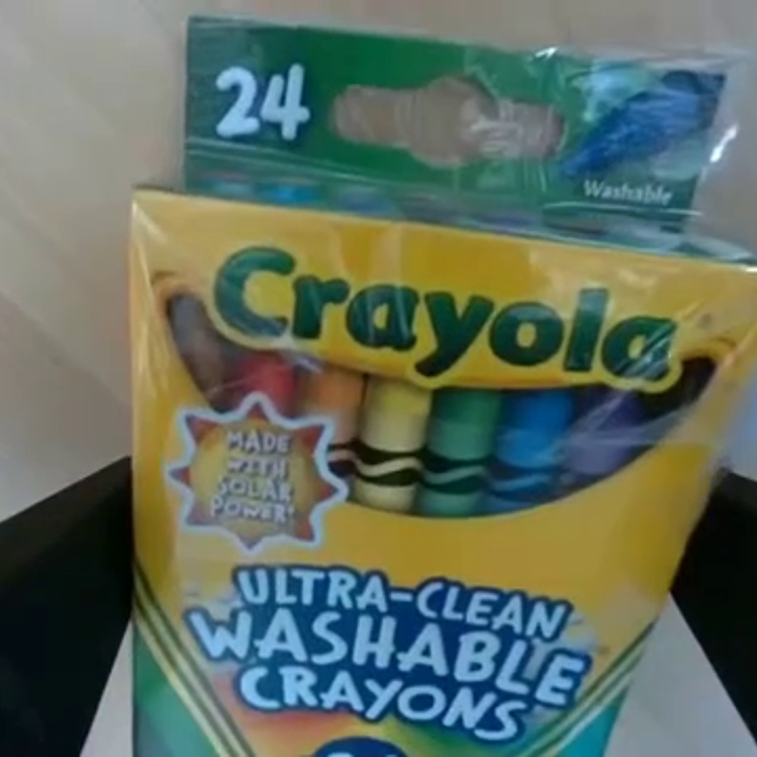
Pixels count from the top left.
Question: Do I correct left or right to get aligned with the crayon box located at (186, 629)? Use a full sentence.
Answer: To grasp the crayon box located at (186, 629), the jaws have to slide left.

